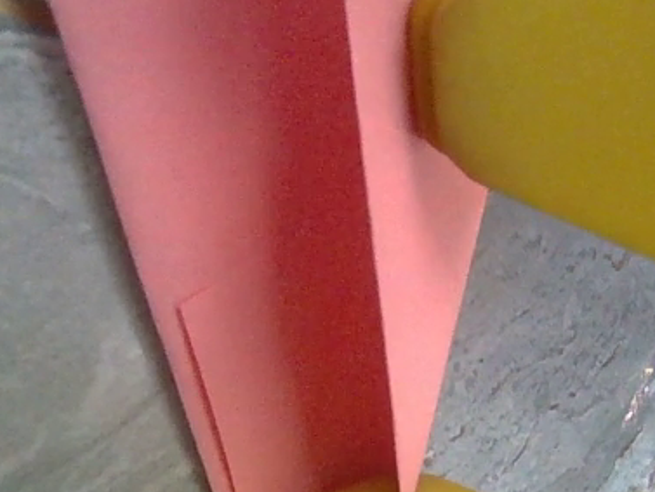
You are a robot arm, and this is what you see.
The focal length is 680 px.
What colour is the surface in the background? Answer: Mottled grey
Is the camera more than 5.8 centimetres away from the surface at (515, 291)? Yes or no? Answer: yes
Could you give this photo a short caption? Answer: Folded pink paper near a yellow gripper
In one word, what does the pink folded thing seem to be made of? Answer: Paper
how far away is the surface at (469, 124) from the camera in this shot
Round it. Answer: About 5 centimetres.
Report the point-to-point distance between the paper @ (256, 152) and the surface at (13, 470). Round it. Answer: My estimate is 4 centimetres.
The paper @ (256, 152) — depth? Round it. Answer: 7 centimetres, roughly.
